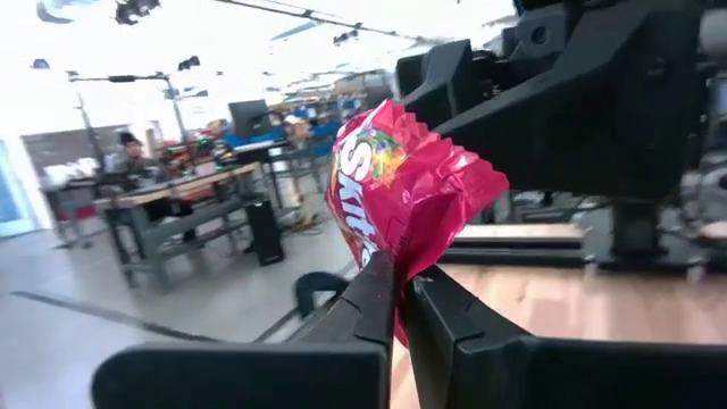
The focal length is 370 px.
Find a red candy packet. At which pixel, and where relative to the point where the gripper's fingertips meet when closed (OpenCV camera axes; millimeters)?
(404, 186), offset (0, -24, -12)

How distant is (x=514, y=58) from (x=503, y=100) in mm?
73

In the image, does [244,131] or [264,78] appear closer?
[244,131]

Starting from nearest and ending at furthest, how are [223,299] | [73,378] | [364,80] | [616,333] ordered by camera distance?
[616,333] < [73,378] < [223,299] < [364,80]

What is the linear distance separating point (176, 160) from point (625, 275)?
4.027m

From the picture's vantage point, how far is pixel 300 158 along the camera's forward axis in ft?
18.607

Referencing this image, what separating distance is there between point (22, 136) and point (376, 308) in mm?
6239

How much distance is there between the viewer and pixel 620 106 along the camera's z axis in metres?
0.108

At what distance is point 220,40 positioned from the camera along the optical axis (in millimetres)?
4888

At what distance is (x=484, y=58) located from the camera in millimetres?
166

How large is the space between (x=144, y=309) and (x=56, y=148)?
3.169m

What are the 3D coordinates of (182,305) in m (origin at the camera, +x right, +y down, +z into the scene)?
(-1.434, 0.763, 2.861)

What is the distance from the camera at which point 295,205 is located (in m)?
4.954

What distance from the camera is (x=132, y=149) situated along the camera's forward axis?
3.525 metres

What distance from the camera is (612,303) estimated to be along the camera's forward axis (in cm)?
42.5

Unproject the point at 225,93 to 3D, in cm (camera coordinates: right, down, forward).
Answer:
(-196.9, -159.6, 514.5)

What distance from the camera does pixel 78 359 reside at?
2.333 meters

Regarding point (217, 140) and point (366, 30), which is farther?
point (366, 30)
